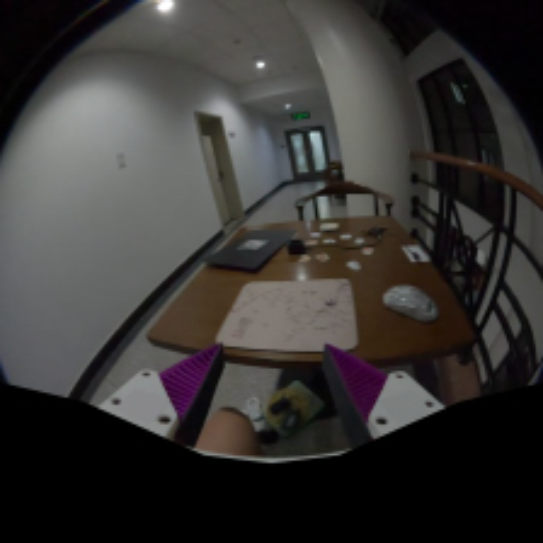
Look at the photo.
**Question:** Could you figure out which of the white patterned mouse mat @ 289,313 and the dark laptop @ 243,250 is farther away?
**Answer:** the dark laptop

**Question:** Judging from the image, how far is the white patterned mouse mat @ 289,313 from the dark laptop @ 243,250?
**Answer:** 0.367 m

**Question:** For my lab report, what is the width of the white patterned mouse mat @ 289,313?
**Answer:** 0.268 m

